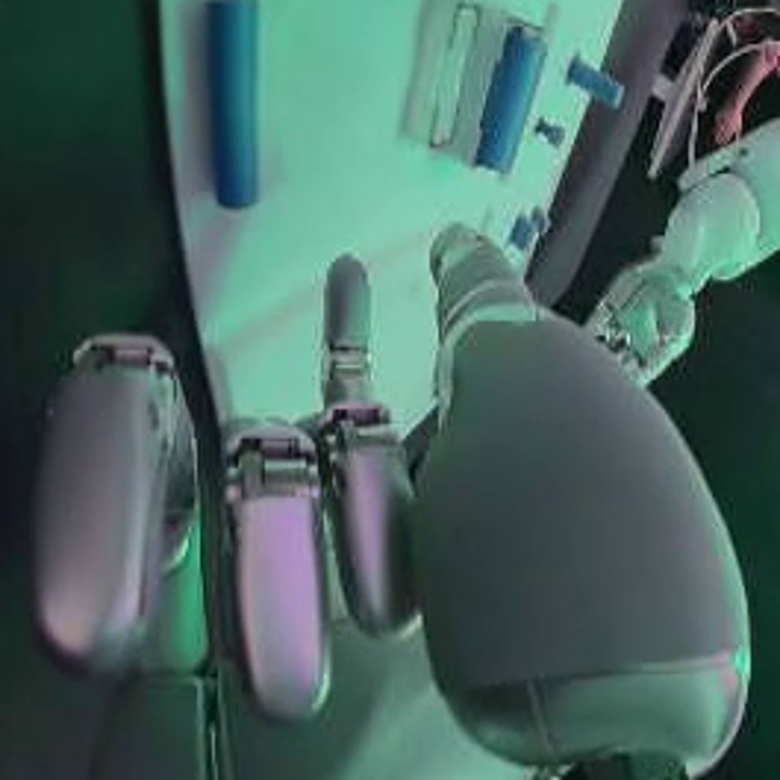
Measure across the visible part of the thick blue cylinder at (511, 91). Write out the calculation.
Physical size ≈ 6.2 cm
Opposite edges: (489, 166), (529, 31)
Size in pixels = sqrt((529 - 489)^2 + (166 - 31)^2) = 141 px
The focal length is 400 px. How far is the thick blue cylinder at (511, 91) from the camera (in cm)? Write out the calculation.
Depth = focal length * physical size / size in pixels = 400 * 6.2 / 141 = 17.6 cm
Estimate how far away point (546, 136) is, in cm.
26.9
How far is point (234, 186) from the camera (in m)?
0.11
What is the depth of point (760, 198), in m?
0.34
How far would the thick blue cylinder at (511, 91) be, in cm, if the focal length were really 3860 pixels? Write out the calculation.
Depth = focal length * physical size / size in pixels = 3860 * 6.2 / 141 = 169.7 cm
